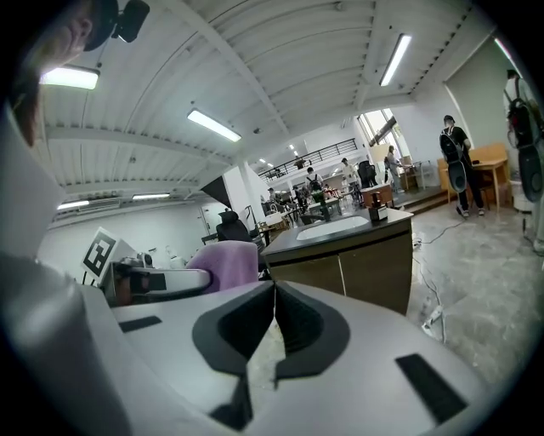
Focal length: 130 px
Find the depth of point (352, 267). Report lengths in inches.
~22.7 inches
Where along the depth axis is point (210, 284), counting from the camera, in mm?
~153 millimeters
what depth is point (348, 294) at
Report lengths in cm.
~60.6 centimeters
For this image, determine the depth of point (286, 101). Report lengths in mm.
~2009 millimeters
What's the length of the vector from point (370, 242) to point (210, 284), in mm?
~665 millimeters
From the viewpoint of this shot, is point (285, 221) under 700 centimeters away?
Yes
